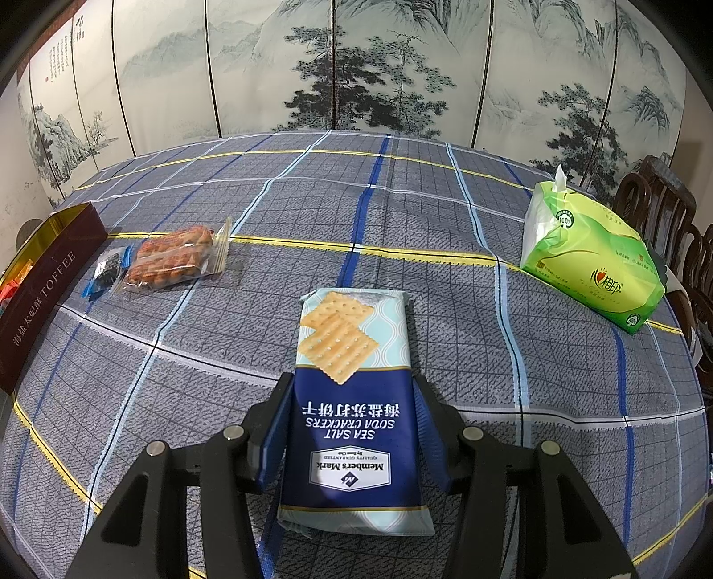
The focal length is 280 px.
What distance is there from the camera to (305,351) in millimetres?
121

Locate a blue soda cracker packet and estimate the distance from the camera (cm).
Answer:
[352, 401], 10.5 cm

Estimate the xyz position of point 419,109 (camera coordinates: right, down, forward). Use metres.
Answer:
(0.225, -0.653, 0.708)

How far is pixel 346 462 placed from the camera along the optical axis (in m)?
0.09

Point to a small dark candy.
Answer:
(107, 272)

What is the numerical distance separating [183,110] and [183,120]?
0.05 metres

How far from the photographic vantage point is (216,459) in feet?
0.20

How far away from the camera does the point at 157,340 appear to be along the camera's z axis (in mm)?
138

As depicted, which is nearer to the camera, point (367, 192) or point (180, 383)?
point (180, 383)

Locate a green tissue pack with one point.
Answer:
(588, 258)

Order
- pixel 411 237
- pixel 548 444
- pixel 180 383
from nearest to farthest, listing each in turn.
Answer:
1. pixel 548 444
2. pixel 180 383
3. pixel 411 237

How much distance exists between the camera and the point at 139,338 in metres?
0.14

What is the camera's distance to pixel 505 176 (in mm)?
320

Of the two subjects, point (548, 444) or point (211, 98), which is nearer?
point (548, 444)

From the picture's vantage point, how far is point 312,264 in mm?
181

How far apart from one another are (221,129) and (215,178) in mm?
851

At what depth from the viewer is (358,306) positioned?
0.14m

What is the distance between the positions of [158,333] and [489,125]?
1.05 metres

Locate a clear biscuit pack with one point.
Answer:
[174,258]

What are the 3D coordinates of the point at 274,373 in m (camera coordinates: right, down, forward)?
(-0.038, 0.032, 0.130)

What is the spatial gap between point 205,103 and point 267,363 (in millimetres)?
1152
